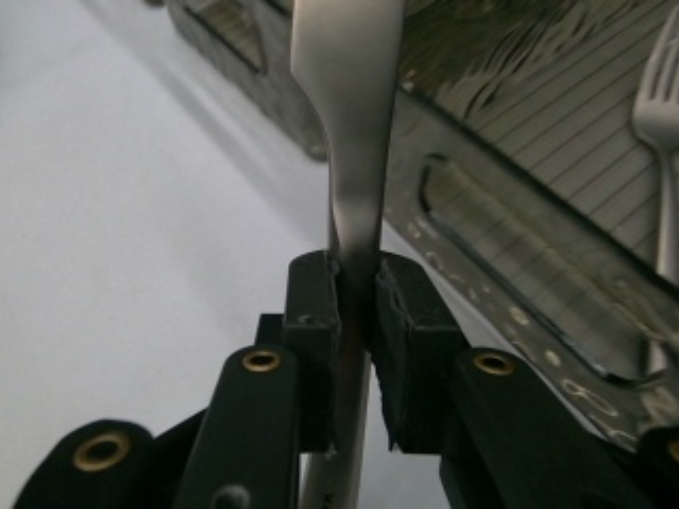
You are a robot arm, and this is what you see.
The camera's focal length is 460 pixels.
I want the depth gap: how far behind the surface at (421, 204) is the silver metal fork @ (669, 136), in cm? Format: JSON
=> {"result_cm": 5.0}
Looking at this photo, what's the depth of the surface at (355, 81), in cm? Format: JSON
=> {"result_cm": 8.6}
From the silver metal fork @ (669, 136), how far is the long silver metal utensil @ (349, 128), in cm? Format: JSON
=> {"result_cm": 19.0}
